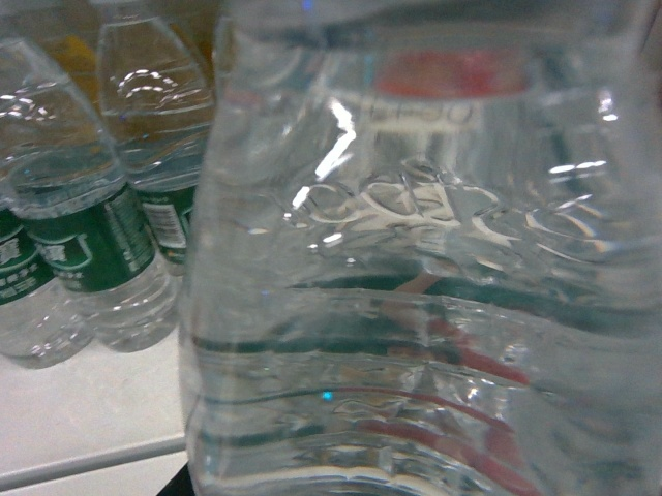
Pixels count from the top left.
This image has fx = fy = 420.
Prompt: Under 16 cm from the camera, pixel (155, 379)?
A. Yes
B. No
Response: B.

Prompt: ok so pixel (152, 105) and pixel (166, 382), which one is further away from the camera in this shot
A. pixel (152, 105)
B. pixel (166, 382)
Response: B.

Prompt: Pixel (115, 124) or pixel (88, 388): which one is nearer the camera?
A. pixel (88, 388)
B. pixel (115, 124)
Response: B.

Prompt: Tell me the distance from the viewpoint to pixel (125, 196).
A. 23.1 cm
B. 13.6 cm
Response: A.

